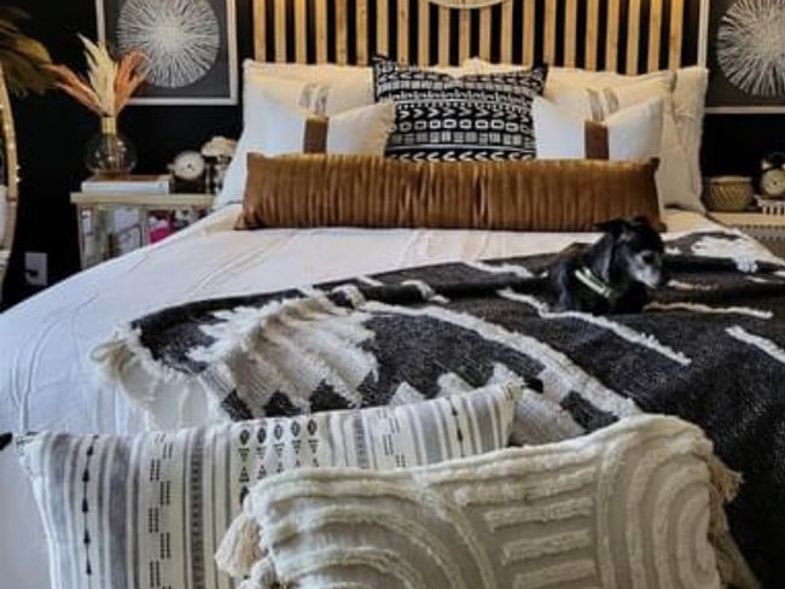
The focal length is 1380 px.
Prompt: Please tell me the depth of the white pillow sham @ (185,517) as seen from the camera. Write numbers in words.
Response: Seven feet

